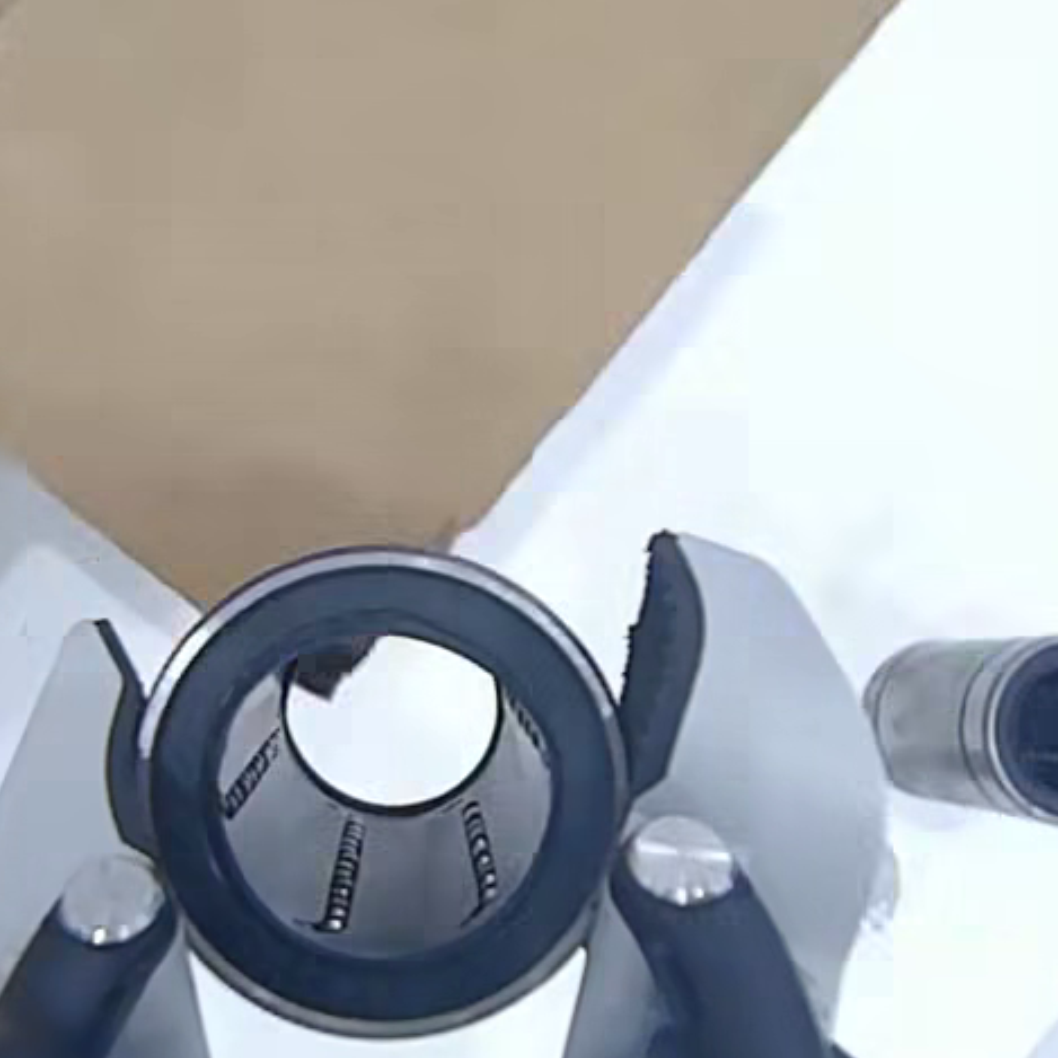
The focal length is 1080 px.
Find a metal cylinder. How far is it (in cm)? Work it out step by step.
Location: (188, 824)
Edge pixels: (388, 549), (388, 1036)
Span in pixels = 1036 - 549 = 487 px
Real span ≈ 4.7 cm
Distance = focal length · real span / span in pixels = 1080 · 4.7 / 487 = 10.4 cm
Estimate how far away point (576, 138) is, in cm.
19.2
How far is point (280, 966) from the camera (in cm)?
10.1
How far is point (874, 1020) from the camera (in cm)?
34.3
